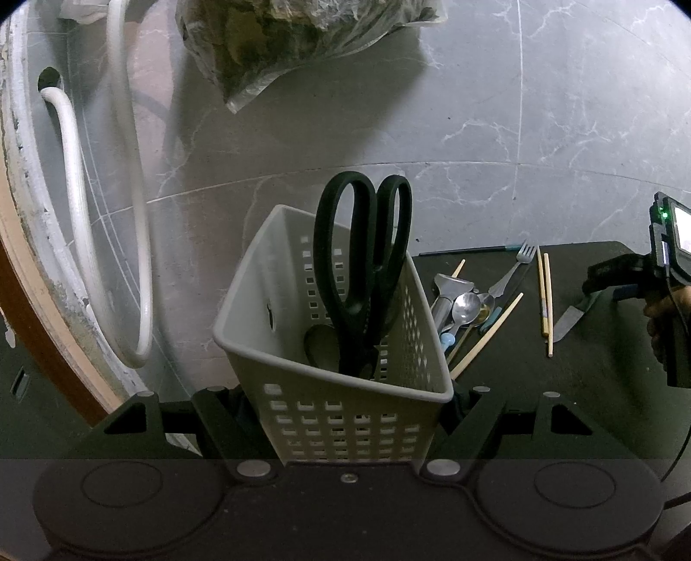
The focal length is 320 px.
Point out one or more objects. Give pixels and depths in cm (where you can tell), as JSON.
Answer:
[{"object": "knife blade", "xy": [569, 319], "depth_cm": 32.3}, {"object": "plastic bag", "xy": [302, 39], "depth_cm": 18.4}, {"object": "white perforated basket", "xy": [328, 414]}]

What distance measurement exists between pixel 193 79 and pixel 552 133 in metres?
0.488

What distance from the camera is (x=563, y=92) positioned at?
1.066 feet

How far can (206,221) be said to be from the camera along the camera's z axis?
39.1cm

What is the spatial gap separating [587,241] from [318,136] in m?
0.509

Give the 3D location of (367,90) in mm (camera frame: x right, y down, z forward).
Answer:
(21, -238, 322)

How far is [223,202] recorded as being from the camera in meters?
0.380

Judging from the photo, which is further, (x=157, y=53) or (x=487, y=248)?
(x=487, y=248)

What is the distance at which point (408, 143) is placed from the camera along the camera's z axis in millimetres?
366

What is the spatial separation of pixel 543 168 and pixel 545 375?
1.030ft

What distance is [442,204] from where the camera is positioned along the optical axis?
0.418 m

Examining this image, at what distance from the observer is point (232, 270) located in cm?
43.9

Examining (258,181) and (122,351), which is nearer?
(122,351)

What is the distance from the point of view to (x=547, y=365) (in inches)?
10.86

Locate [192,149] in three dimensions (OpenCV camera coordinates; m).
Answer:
(-0.190, -0.178, 0.333)

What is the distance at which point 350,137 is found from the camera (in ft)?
1.163

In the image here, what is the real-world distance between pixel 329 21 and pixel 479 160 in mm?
284

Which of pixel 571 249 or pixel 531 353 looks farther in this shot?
pixel 571 249
